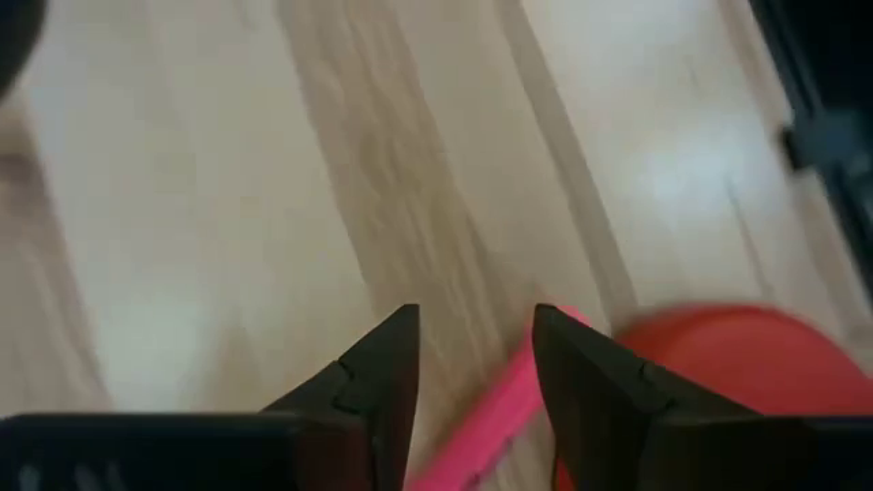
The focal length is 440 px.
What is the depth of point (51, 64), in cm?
14.7
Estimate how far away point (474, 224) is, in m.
0.178
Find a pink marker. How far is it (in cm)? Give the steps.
Position in the image: (501, 415)
Opposite edges: (473, 414), (508, 441)
Size in the image = sqrt((508 - 473)**2 + (441 - 414)**2) = 44 px
Physical size ~ 1.6 cm
Depth = focal length * physical size / size in the image = 440 * 1.6 / 44 = 16.0 cm
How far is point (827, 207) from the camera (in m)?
0.227
